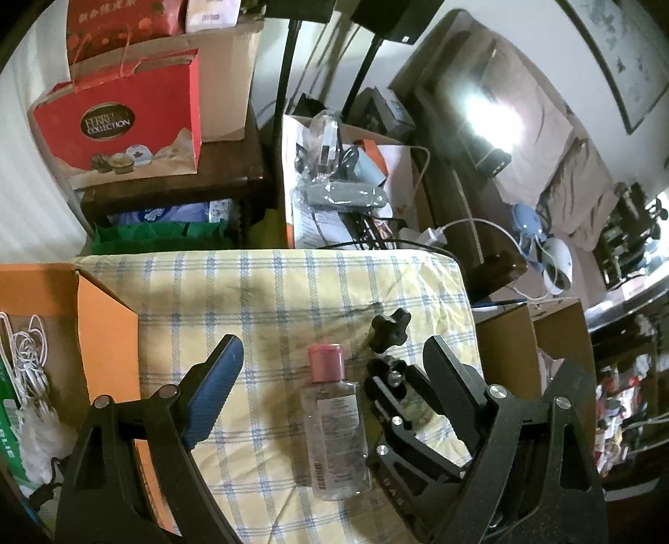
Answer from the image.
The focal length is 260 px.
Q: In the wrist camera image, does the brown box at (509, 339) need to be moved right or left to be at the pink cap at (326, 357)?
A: Left
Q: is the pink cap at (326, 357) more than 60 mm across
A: No
